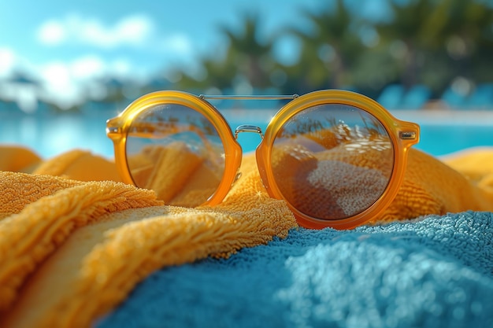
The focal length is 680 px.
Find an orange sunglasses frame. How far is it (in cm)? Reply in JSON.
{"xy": [262, 153], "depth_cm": 30.6}
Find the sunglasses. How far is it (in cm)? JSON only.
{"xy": [290, 153], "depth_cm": 30.9}
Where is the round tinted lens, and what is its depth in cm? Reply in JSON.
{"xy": [332, 160], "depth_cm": 30.3}
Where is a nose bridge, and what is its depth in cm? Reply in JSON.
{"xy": [248, 130], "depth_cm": 31.8}
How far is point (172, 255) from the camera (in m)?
0.212
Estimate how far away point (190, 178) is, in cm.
32.6
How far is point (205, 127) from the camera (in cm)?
32.2
